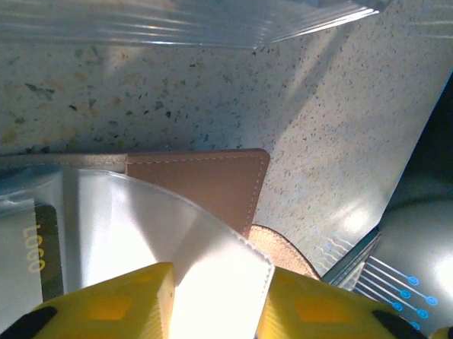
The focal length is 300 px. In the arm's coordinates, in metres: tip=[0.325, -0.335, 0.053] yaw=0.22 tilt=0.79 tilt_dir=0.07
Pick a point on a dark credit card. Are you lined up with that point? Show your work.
Dark credit card: at (42, 247)
Going straight down, the gripper lands at: (213, 278)
Gap right in the picture ≈ -0.036 m
Gap up in the picture ≈ 0.020 m
Picture right, in the arm's axes = (cos(yaw), sin(yaw)) = (cos(0.22), sin(0.22)) = (0.976, 0.218)
Picture up, in the arm's axes = (-sin(yaw), cos(yaw)) = (-0.218, 0.976)
Move = gap right × picture right + gap up × picture up = -0.036 × (0.976, 0.218) + 0.020 × (-0.218, 0.976) = (-0.039, 0.012) m
Target = tip + move = (0.325, -0.335) + (-0.039, 0.012) = (0.286, -0.323) m
Distance to move = √((-0.039)² + 0.012²) = 0.041 m
Lined up (within 0.02 m)? 0.041 ≥ 0.02, so no
